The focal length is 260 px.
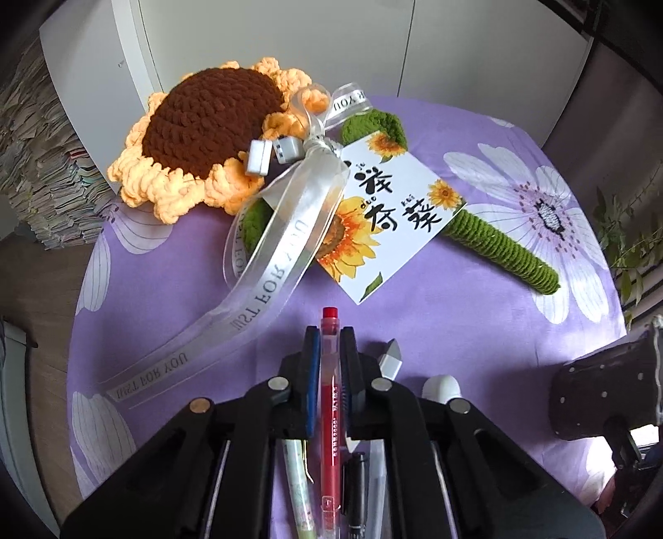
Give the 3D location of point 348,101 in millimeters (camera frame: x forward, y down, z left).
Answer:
(172, -136, -12)

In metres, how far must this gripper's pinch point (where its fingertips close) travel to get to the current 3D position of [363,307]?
0.03

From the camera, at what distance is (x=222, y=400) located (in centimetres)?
12.2

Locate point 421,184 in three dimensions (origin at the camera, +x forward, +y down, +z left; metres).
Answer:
(0.159, -0.059, -0.060)

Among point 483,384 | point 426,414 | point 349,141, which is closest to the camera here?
point 426,414

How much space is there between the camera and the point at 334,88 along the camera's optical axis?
43.4 centimetres

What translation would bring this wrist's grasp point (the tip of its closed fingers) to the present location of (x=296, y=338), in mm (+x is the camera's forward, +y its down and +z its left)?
(11, 4, 20)

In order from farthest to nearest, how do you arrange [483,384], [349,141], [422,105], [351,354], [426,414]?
[422,105] > [349,141] > [483,384] > [351,354] > [426,414]

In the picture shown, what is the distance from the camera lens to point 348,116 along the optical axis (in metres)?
0.18

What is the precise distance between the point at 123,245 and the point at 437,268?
0.844 ft

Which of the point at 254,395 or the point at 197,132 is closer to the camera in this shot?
the point at 254,395

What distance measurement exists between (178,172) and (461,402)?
0.21 metres

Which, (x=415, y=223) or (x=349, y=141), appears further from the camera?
(x=349, y=141)

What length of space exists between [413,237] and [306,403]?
109 millimetres

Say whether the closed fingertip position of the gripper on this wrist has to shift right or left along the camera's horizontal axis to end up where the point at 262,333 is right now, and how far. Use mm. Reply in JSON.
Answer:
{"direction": "left", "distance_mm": 41}

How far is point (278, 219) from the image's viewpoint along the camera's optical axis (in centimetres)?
11.3

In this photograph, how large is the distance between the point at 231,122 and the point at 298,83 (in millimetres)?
87

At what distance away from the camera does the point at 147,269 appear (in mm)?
158

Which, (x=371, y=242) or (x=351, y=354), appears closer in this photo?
(x=351, y=354)

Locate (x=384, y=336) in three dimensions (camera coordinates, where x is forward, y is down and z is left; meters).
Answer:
(0.144, 0.038, -0.030)

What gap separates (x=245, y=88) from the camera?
5.93 inches

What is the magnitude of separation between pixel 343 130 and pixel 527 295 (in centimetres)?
19.6

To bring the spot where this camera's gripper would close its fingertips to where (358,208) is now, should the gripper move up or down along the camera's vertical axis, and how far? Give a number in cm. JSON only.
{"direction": "up", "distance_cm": 7.2}

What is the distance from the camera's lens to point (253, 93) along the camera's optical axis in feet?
0.51

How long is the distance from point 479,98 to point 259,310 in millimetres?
670

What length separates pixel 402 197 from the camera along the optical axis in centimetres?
15.4

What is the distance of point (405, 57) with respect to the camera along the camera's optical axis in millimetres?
366
